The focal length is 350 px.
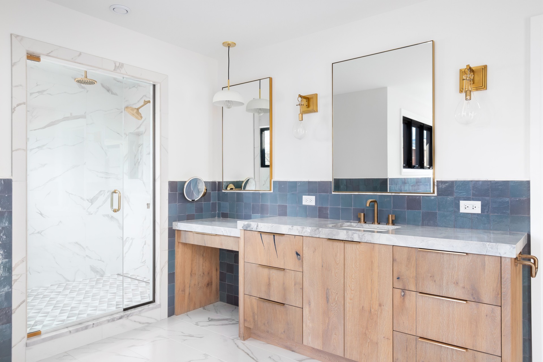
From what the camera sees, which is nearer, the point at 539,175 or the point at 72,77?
the point at 539,175

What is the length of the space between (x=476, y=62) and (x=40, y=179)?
10.1 feet

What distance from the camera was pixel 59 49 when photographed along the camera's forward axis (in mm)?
2496

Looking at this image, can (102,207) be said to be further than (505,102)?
Yes

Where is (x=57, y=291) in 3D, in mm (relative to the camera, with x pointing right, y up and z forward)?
(-1623, -838, 2682)

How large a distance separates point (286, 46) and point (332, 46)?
0.47m

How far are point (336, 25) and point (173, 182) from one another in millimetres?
1963

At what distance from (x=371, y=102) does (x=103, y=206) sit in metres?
2.29

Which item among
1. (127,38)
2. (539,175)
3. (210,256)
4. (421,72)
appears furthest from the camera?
(210,256)

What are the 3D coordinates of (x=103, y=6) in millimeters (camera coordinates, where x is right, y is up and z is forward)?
(-1206, 1250, 2539)

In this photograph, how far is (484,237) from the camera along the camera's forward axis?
192 cm

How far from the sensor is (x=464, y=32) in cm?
232

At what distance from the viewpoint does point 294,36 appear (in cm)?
311

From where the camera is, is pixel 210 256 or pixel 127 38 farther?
pixel 210 256

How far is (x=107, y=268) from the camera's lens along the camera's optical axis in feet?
9.62

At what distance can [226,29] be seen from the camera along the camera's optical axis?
9.69ft

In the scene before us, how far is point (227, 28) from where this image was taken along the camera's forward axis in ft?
9.66

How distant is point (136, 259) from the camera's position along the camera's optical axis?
310 centimetres

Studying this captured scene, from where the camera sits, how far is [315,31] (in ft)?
9.85

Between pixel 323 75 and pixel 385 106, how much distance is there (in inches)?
24.5

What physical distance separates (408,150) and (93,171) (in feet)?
7.95

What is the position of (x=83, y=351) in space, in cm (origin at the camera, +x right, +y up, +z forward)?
(-135, -122, 254)

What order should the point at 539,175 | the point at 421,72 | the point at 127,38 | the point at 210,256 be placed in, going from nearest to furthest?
1. the point at 539,175
2. the point at 421,72
3. the point at 127,38
4. the point at 210,256
